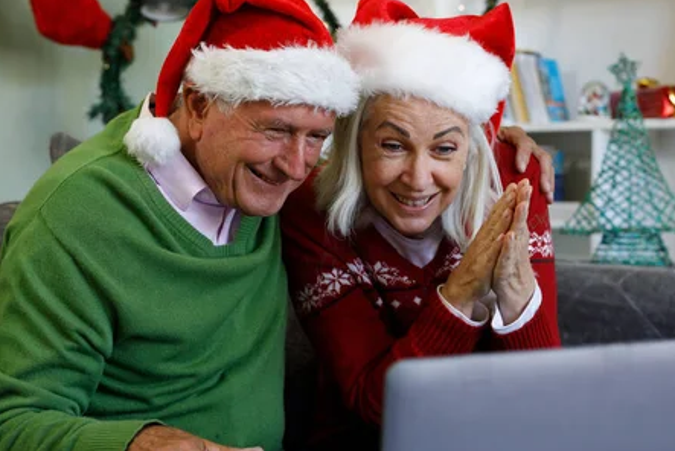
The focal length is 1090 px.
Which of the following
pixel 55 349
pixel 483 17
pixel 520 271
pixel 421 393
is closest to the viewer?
pixel 421 393

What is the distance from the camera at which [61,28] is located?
2934 millimetres

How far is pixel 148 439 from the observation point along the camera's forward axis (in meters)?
1.06

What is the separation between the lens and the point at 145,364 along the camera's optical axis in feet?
4.27

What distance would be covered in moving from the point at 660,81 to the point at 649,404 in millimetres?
3001

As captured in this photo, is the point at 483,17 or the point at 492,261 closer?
the point at 492,261

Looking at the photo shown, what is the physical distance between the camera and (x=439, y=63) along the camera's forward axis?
151 cm

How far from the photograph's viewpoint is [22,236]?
4.10ft

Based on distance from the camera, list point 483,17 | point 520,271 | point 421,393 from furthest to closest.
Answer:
point 483,17, point 520,271, point 421,393

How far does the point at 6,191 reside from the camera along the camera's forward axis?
3.18m

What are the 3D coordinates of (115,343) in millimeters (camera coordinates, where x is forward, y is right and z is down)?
(1283, -260, 138)

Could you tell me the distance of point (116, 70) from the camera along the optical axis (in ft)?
10.0

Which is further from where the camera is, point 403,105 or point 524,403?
point 403,105

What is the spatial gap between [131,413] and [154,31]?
7.64 feet

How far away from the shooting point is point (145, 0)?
294cm

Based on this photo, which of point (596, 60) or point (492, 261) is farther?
point (596, 60)

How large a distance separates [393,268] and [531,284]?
0.78 feet

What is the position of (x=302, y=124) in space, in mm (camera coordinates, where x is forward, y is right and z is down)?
(1334, -43, -124)

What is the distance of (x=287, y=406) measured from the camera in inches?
68.9

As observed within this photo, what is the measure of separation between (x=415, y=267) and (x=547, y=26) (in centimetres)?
244

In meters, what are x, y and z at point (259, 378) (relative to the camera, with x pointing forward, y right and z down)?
(1.43, -0.10, 0.20)

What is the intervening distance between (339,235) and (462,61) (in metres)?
0.30

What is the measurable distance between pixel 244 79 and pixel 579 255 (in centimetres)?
263
